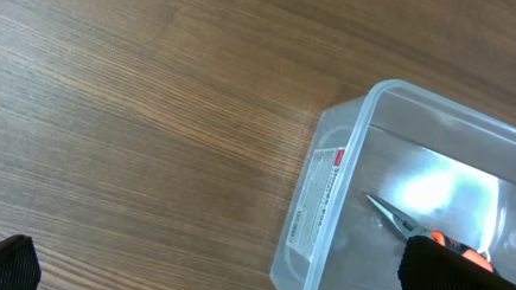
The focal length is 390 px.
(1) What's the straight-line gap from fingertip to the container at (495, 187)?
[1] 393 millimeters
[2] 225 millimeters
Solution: 1
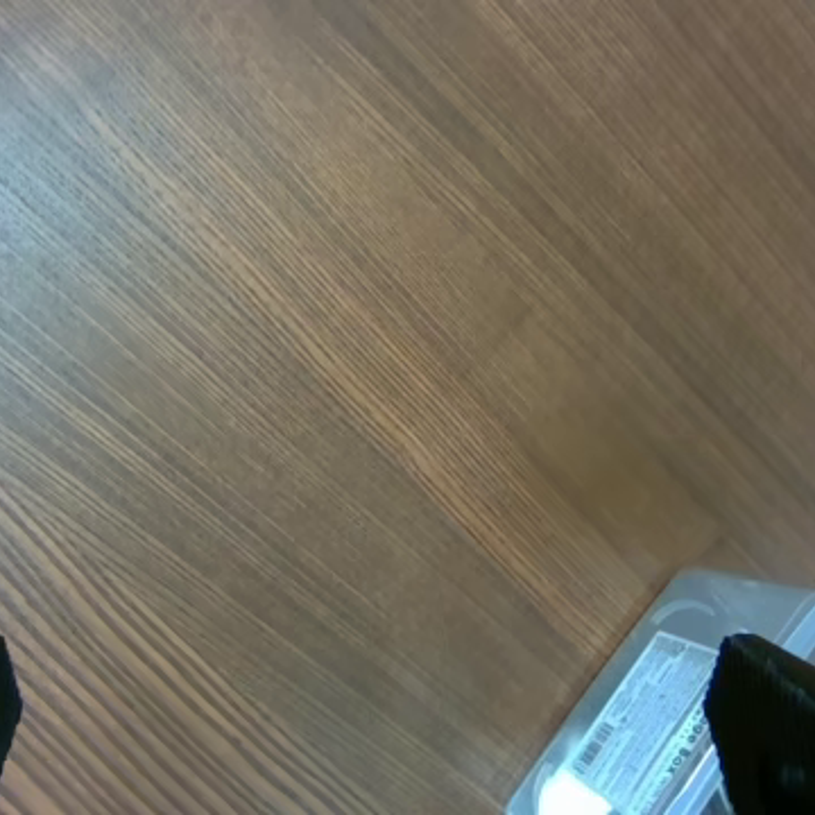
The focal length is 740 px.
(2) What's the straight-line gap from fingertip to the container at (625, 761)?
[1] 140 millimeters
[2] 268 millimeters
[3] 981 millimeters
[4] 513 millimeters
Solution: 2
